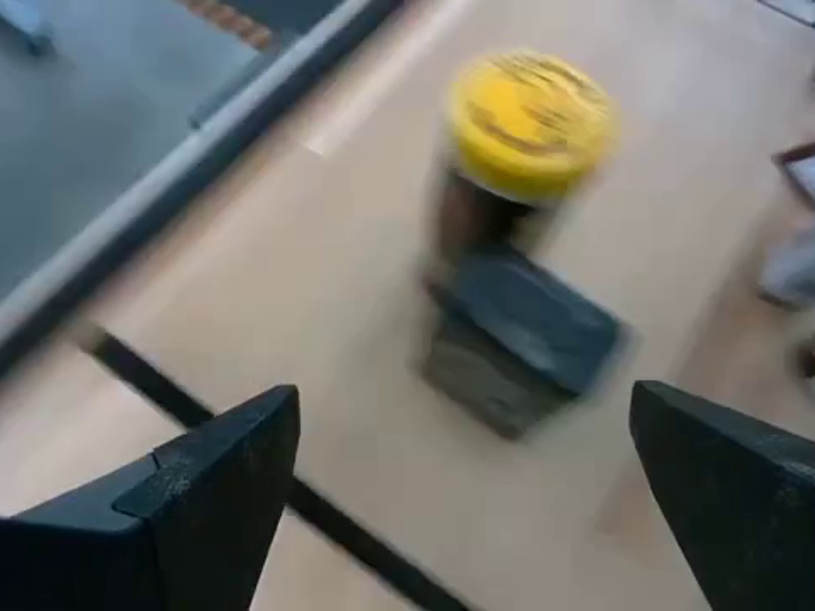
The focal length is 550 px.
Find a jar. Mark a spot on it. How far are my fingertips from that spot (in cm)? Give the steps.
Where the fingertips would meet: pixel (458, 406), depth: about 11.0 cm
Jar: pixel (528, 126), depth: about 15.5 cm
Ahead = object depth - fingertip depth = 15.5 - 11.0 = 4.5 cm
Right of the fingertips: about 2.4 cm
Down from the fingertips: about -7.1 cm
Total distance = sqrt(ahead^2 + right^2 + down^2) = sqrt(4.5^2 + 2.4^2 + (-7.1)^2) = 8.7 cm
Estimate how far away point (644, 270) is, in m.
0.433
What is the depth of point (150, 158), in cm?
136.0
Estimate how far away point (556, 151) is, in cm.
15.3
